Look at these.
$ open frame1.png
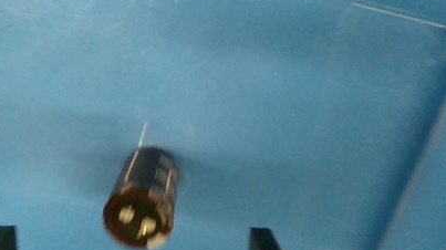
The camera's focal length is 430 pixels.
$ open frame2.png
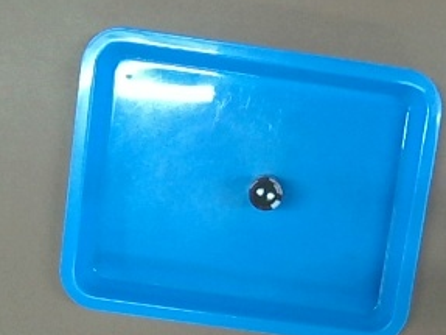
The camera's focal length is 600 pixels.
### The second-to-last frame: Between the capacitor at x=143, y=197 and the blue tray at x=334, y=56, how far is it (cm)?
10.9 centimeters

